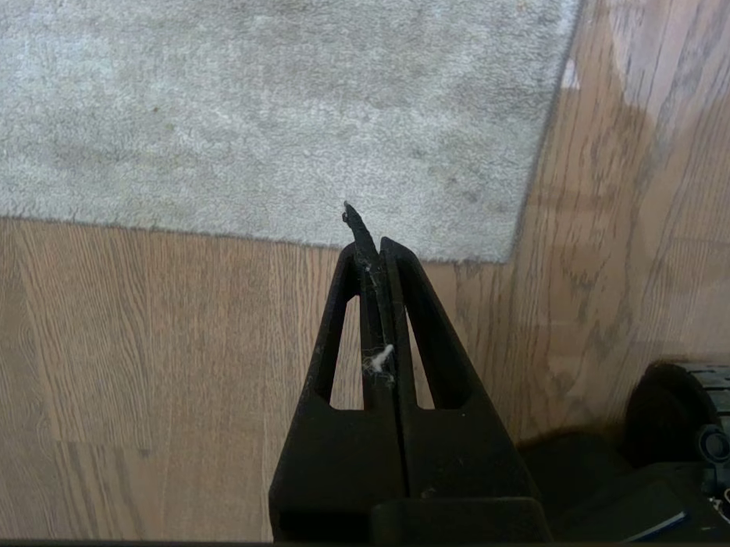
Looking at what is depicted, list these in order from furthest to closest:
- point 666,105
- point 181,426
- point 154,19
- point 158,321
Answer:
point 181,426, point 158,321, point 666,105, point 154,19

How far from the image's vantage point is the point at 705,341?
0.551m

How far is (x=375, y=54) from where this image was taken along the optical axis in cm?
42.0

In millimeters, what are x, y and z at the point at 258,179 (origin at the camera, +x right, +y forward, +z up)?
(-97, 458, 85)

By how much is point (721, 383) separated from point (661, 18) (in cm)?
31.9

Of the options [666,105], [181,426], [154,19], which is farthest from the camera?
[181,426]

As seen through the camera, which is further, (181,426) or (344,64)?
(181,426)

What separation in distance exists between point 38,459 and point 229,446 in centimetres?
24.6

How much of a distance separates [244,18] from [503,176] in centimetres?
25.6

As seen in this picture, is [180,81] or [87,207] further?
[87,207]

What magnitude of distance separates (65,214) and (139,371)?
7.41 inches

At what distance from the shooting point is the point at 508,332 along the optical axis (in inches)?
21.36

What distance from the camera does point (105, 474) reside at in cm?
60.9

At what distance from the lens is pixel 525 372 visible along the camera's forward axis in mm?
562

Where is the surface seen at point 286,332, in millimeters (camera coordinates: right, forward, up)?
(-83, 534, -62)

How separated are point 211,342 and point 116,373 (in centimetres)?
12.1

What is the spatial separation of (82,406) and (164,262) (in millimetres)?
222

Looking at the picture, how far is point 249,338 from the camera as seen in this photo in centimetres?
53.5

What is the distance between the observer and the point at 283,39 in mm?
414

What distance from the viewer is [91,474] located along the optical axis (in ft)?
2.000

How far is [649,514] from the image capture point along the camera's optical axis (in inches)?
14.05

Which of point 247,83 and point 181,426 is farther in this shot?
point 181,426

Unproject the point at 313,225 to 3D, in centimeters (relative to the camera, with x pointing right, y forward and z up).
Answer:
(-4.9, 47.5, 4.5)
